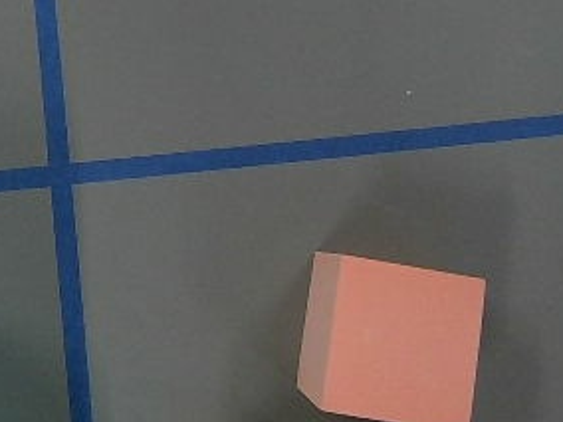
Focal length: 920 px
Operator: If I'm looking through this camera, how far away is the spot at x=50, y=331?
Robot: 16.6 in
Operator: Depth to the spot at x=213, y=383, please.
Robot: 17.0 in
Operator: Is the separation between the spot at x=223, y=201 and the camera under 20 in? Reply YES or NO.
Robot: YES
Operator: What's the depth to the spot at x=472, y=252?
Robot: 17.8 in
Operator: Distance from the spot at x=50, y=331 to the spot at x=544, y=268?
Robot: 9.2 in
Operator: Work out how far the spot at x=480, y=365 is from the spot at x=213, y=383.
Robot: 4.9 in
